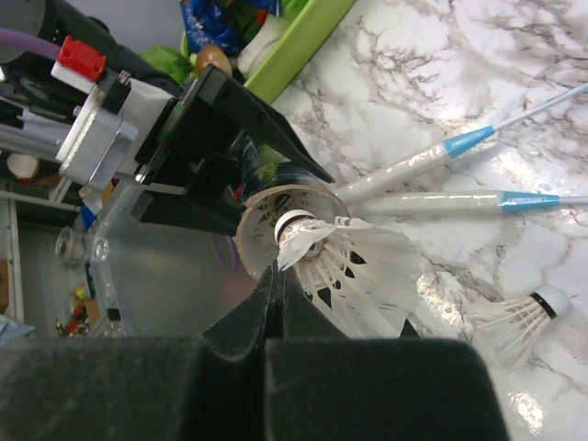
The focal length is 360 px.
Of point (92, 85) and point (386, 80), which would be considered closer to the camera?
point (92, 85)

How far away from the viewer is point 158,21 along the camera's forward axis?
2.194 feet

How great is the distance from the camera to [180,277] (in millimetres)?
689

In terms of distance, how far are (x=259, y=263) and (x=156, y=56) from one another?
59.5cm

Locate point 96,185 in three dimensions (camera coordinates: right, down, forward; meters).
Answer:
(-0.105, -0.020, 0.188)

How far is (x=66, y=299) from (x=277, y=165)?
2.597 meters

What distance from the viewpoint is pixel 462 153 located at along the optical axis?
401mm

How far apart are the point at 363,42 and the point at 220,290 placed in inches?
17.56

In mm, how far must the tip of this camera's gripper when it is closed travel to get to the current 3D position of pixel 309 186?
67

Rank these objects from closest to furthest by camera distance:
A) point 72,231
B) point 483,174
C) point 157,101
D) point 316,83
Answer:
1. point 157,101
2. point 483,174
3. point 316,83
4. point 72,231

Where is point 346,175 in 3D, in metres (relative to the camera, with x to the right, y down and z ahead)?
(0.069, -0.065, 0.495)

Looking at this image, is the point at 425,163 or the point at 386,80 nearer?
the point at 425,163

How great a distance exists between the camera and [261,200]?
0.665ft

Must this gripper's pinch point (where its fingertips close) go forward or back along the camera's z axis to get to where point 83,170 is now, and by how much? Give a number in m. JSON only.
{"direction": "forward", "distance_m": 0.032}

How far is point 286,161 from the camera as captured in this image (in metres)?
0.277

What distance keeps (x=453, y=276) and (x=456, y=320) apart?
4.6 centimetres

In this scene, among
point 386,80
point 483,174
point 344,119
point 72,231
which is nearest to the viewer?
point 483,174

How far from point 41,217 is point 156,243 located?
7.551 ft

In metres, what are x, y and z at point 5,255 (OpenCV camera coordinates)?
(-1.726, 0.198, 2.111)

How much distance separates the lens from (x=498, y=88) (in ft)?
1.278

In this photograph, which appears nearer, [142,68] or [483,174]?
[142,68]

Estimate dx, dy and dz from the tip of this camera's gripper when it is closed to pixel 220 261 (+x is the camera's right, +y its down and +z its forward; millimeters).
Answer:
(-126, 48, 475)

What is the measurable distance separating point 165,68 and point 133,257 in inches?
16.49

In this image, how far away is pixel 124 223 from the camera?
2.871 ft

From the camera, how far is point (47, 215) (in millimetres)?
2516

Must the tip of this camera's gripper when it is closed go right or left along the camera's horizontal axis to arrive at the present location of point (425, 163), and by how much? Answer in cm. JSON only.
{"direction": "right", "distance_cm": 14.5}

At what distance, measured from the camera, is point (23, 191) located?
2.362 m
